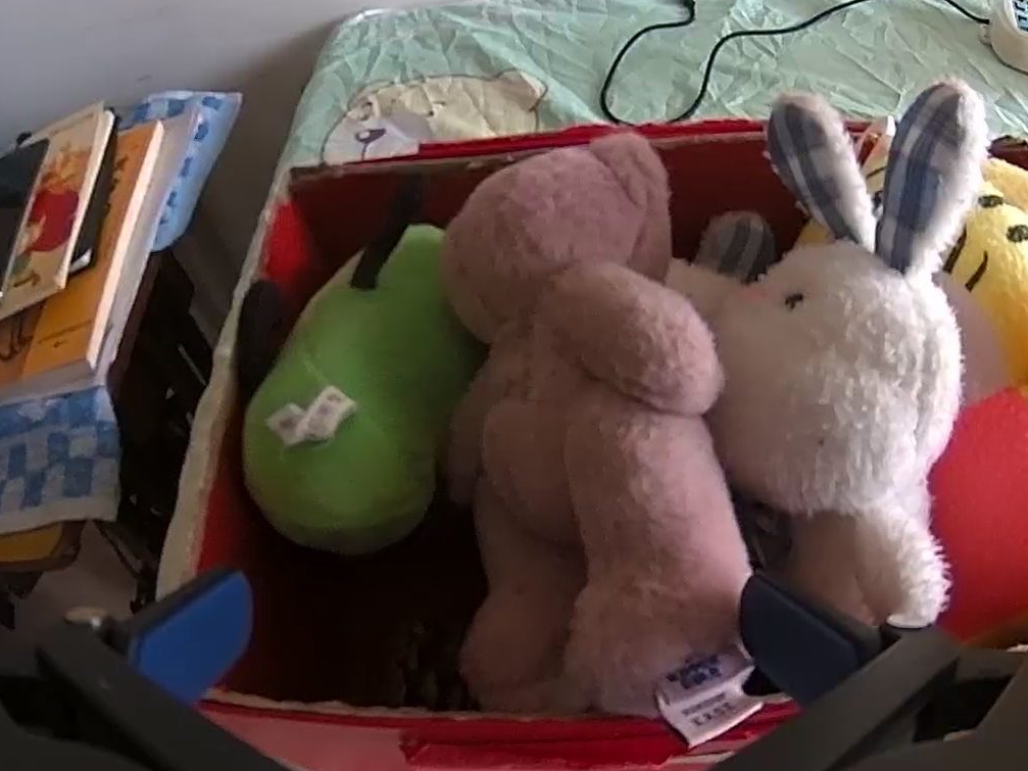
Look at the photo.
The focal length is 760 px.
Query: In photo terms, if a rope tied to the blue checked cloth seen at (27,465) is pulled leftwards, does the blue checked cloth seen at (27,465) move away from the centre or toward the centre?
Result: Away from the centre.
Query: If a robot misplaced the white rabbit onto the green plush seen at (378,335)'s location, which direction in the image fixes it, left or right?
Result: Right.
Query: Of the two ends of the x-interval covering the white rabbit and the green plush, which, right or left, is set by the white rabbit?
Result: Right.
